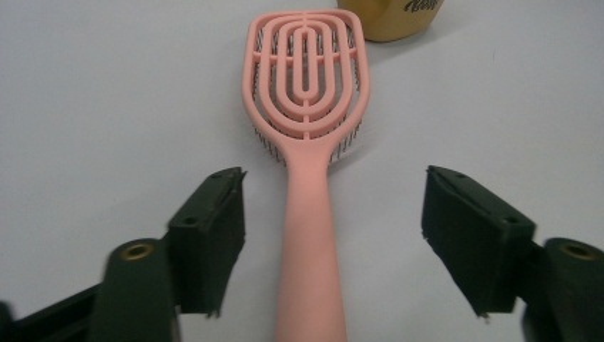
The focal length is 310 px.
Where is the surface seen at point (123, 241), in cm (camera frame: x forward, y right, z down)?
(15.8, -9.2, 3.6)

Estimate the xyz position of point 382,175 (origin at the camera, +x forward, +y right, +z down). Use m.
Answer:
(0.188, 0.049, 0.003)

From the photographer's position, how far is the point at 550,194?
19.0 centimetres

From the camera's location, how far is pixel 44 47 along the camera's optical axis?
0.222 meters

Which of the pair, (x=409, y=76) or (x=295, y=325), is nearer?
(x=295, y=325)

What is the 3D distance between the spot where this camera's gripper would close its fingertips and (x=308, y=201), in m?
0.034

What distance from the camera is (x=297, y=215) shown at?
0.464 ft

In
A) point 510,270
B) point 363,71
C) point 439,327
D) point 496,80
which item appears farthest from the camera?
point 496,80

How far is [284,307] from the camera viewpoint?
0.399ft

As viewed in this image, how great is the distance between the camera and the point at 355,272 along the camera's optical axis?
0.159m

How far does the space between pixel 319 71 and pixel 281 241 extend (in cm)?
10.3

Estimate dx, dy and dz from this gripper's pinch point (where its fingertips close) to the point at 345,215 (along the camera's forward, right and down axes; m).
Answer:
(0.060, 0.014, 0.018)

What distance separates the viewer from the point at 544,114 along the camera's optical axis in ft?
0.732

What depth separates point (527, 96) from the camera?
231 millimetres

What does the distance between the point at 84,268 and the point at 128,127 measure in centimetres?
8.7

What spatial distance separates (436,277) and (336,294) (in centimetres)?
6.6

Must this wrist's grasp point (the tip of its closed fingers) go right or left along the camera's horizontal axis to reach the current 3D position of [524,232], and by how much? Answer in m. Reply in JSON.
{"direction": "right", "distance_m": 0.038}

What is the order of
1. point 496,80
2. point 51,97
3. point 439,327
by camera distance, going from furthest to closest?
point 496,80 > point 51,97 > point 439,327

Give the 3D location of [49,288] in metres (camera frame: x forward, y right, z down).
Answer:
(0.145, -0.120, 0.055)

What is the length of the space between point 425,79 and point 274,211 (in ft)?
0.508

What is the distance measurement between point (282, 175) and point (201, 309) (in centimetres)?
11.7

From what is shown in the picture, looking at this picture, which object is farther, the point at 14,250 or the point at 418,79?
the point at 418,79

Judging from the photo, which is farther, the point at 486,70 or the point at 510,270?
the point at 486,70

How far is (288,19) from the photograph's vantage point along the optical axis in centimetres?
19.9

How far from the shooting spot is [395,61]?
24.0 centimetres

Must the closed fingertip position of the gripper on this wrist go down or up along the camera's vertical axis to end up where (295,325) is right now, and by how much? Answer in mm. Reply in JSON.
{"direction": "down", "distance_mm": 51}

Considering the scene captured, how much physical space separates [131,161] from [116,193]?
21mm
